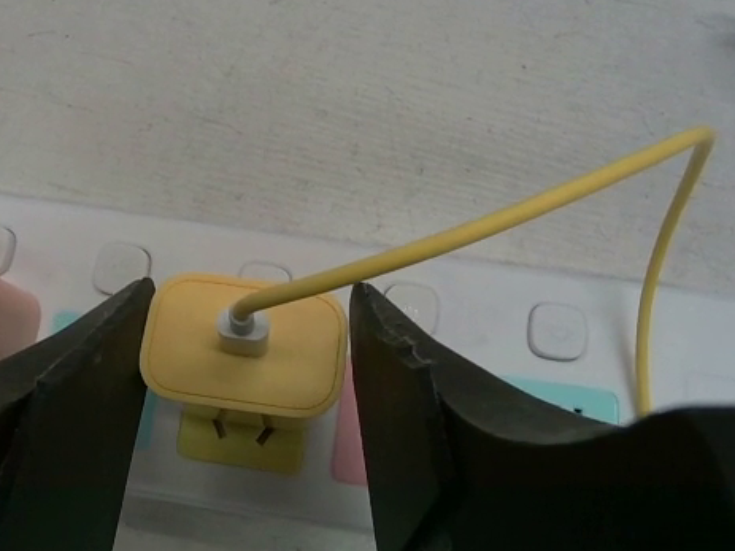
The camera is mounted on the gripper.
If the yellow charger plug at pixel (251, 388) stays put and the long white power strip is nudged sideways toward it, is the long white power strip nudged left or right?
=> Left.
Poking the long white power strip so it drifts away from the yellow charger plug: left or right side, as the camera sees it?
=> Left.
